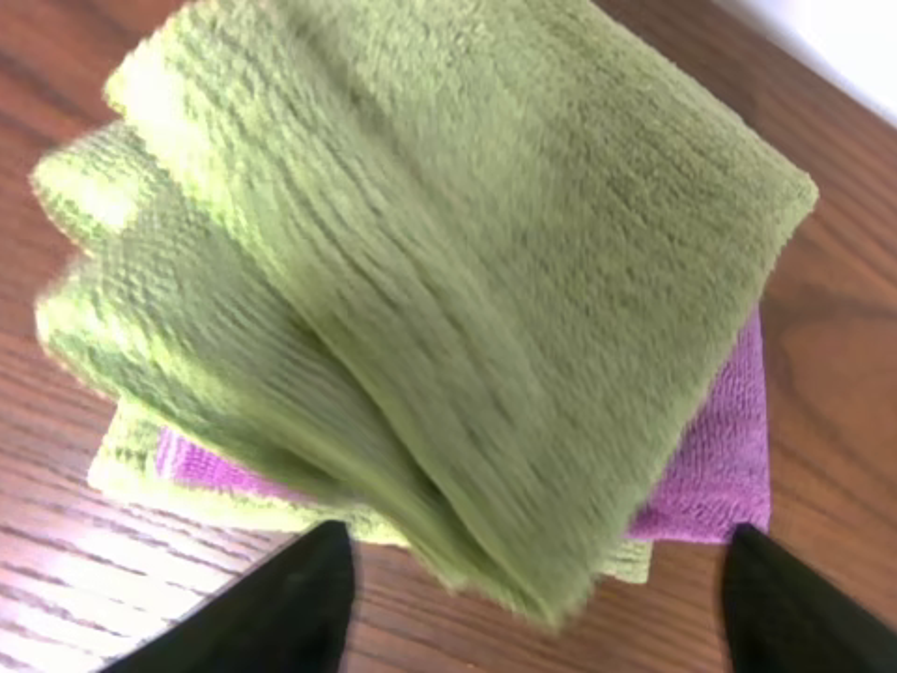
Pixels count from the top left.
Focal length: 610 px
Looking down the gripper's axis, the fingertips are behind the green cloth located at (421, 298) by four centimetres.
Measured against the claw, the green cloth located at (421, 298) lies left.
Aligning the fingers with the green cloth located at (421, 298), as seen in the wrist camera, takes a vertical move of three centimetres up.
